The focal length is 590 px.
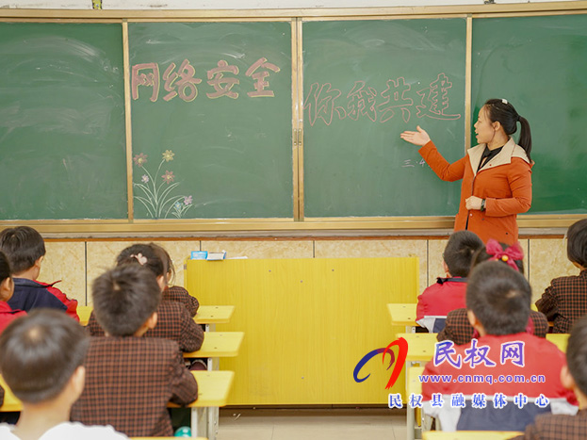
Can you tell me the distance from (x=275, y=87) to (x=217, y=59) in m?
0.42

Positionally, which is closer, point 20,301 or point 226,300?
point 20,301

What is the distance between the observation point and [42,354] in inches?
52.1

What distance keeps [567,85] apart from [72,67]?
10.5 ft

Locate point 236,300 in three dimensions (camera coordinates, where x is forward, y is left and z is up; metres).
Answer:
(3.44, 0.33, -0.47)

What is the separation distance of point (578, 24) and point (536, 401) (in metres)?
2.96

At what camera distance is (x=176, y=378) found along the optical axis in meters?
1.75

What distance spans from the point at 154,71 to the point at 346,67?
124cm

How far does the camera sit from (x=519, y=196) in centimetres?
337

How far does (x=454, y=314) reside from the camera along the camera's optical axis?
2228 mm

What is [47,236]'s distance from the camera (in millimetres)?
4025

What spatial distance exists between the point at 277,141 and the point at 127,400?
2423 mm

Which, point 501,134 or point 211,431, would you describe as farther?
point 501,134

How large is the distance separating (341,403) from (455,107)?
198cm

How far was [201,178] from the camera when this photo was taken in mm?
3887

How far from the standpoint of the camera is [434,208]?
3.86 meters

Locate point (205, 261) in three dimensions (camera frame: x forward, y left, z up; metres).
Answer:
(3.43, 0.51, -0.24)

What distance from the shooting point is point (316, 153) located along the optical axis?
386 centimetres

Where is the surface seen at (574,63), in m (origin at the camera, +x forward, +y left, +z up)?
(3.78, -1.81, 1.01)

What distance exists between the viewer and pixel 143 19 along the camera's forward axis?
379cm

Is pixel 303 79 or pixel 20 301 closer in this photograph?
pixel 20 301
